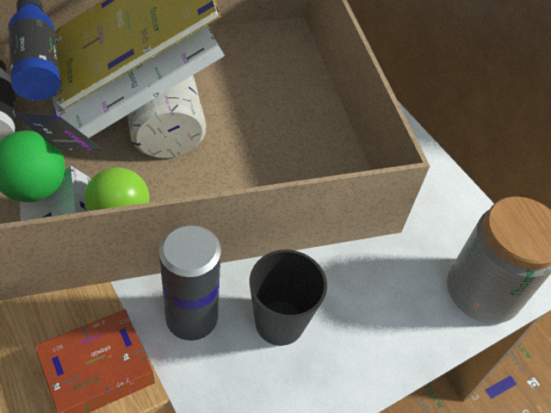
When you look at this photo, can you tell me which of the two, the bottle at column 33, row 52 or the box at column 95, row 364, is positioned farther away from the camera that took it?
The bottle sits farther back.
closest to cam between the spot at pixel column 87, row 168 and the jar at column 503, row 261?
The jar at column 503, row 261, I think.
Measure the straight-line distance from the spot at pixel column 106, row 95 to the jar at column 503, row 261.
~455 mm
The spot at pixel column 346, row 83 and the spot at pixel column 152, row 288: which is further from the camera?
the spot at pixel column 346, row 83
